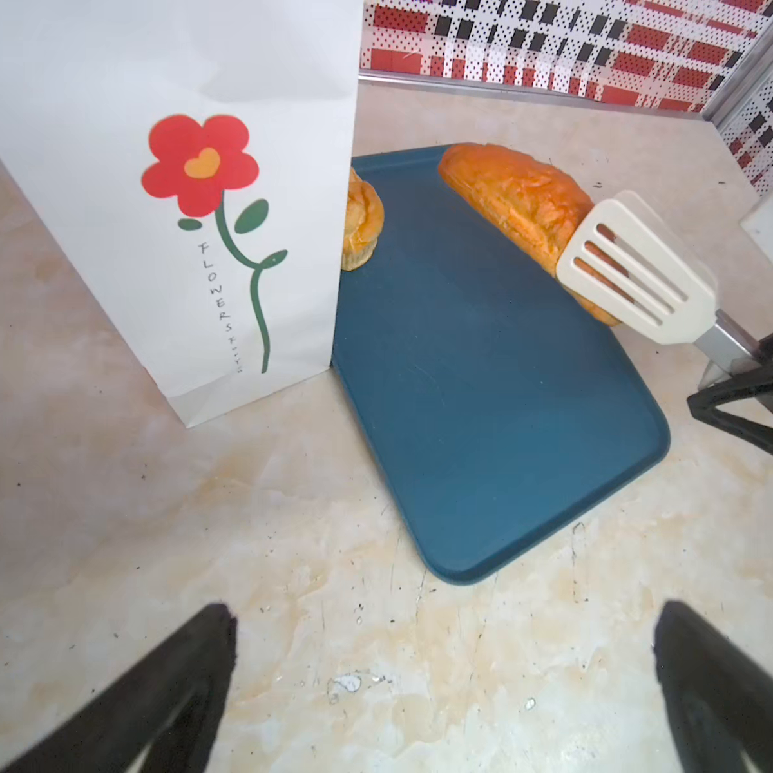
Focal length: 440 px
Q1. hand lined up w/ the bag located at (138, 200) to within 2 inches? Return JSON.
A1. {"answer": false}

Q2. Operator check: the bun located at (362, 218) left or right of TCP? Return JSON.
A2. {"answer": "left"}

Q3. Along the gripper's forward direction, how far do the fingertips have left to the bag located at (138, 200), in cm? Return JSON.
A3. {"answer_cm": 10.3}

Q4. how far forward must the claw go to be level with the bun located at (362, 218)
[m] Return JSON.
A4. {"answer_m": 0.325}

